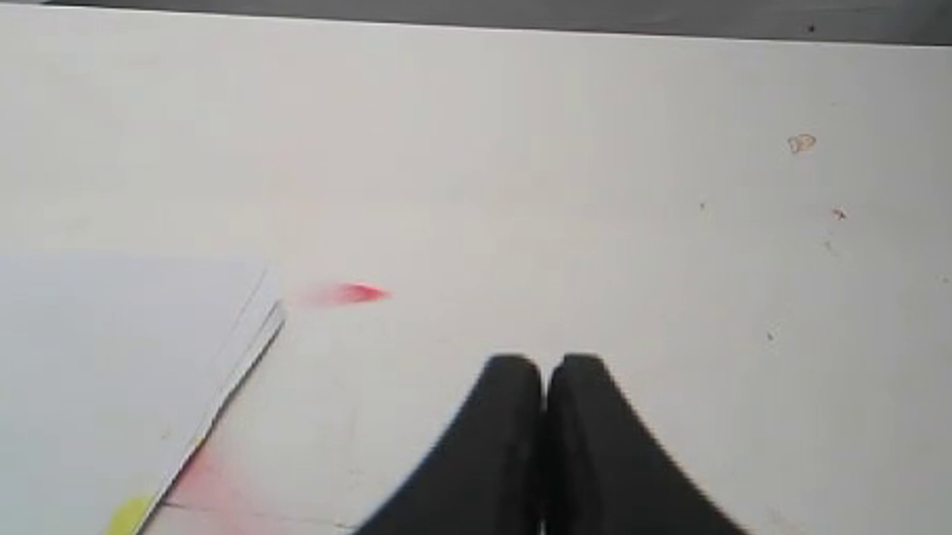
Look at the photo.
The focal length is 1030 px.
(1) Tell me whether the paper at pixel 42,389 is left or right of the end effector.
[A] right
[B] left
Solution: [B]
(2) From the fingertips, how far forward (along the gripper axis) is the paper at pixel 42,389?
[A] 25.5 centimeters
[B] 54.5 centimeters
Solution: [A]
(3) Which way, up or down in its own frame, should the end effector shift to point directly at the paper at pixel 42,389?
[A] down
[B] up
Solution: [A]
